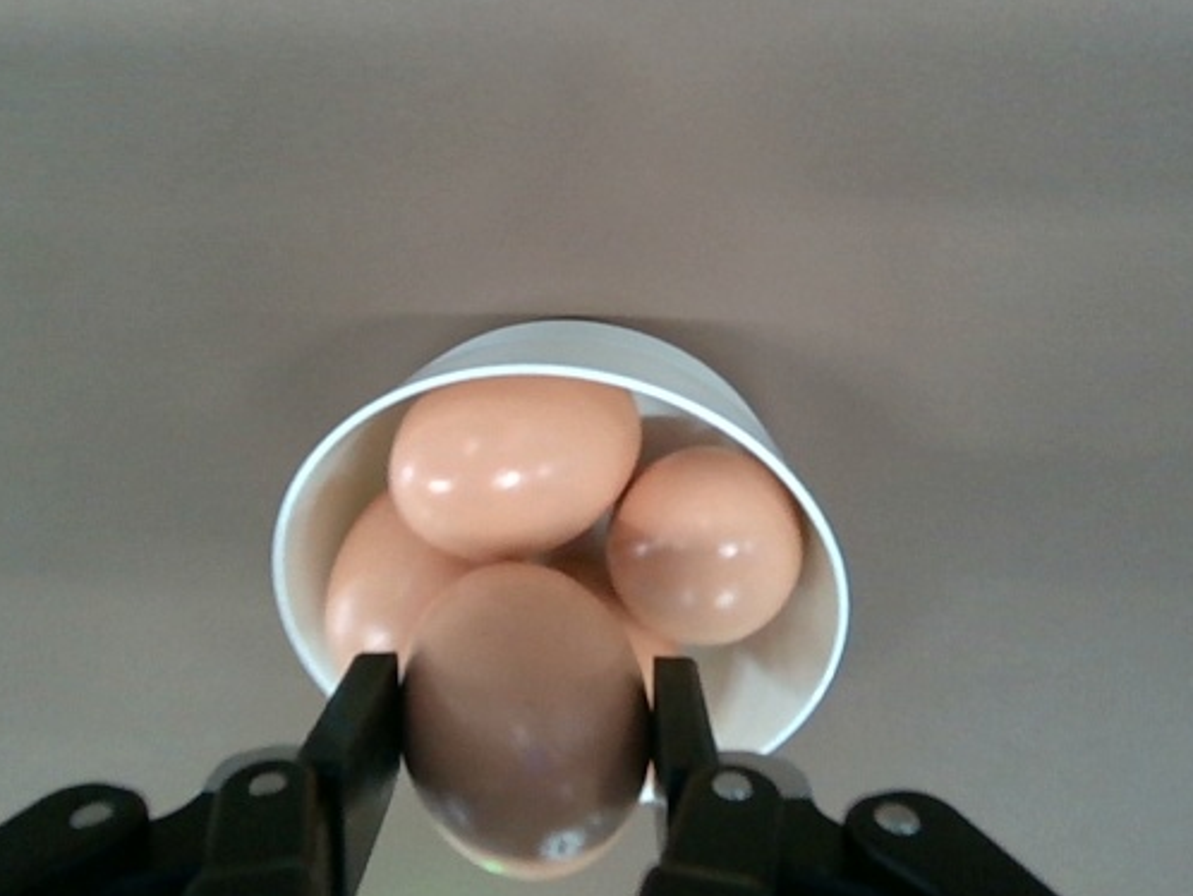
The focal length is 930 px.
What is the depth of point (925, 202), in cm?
19.1
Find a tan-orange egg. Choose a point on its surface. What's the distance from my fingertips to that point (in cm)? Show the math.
Where the fingertips would meet: pixel (529, 707), depth ≈ 16.4 cm
Tan-orange egg: pixel (501, 463), depth ≈ 17.9 cm
Ahead = object depth − fingertip depth = 17.9 − 16.4 = 1.5 cm
Right of the fingertips ≈ -0.6 cm
Down from the fingertips ≈ -4.2 cm
Straight-line distance = √(ahead² + right² + down²) = √(1.5² + (-0.6)² + (-4.2)²) = 4.5 cm
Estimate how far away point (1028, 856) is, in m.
0.28
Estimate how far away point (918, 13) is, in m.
0.17
